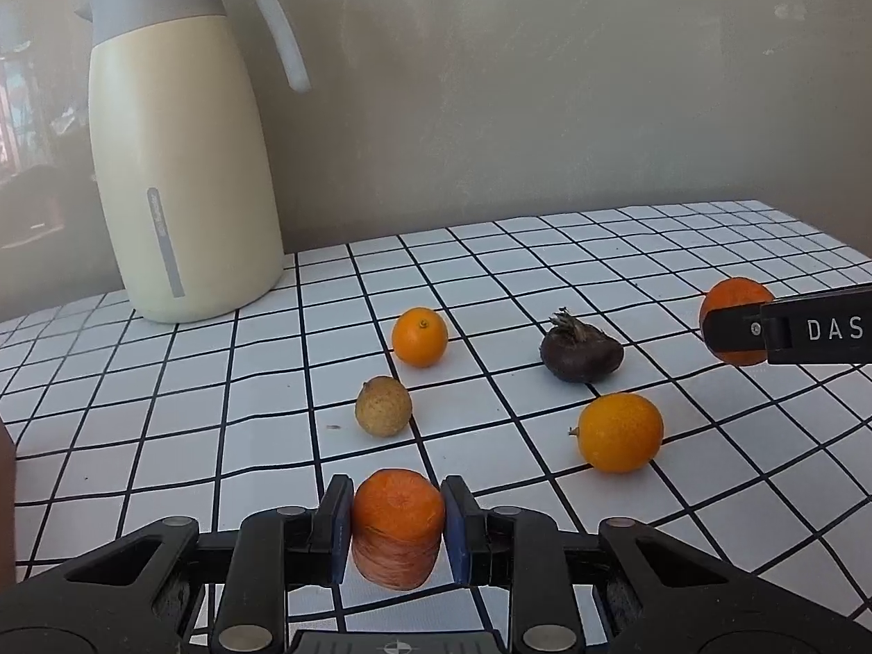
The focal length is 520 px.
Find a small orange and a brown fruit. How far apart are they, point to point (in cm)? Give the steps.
Small orange: at (419, 337), depth ≈ 27.1 cm
Brown fruit: at (384, 409), depth ≈ 23.2 cm
Offset across the image ≈ 3.8 cm
Depth offset = 27.1 - 23.2 = 3.9 cm
Straight-line distance = sqrt(offset across the image^2 + depth offset^2) = sqrt(3.8^2 + 3.9^2) = 5.4 cm
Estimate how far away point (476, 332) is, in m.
0.32
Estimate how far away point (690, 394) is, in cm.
24.4
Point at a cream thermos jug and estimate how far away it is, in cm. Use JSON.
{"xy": [176, 136], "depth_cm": 29.5}
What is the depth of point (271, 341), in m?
0.33
